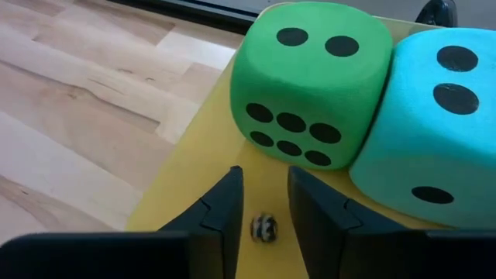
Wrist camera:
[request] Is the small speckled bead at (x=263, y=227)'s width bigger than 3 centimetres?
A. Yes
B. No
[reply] B
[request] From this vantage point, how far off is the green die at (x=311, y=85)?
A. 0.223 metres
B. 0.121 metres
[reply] B
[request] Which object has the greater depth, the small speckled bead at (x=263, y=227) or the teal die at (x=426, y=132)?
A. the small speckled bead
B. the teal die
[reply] A
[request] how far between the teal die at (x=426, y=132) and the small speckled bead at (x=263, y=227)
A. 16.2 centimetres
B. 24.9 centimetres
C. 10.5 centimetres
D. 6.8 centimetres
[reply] C
